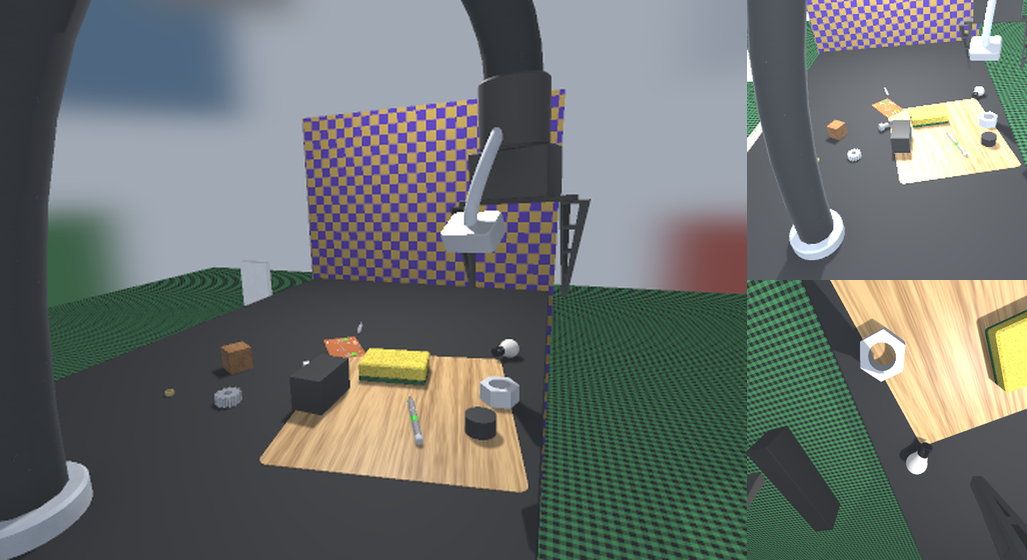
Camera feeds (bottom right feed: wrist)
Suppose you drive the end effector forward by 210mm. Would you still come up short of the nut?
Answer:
No
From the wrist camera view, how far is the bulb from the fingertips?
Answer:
roughly 137mm
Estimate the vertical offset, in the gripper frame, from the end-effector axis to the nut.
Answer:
Just 29mm up.
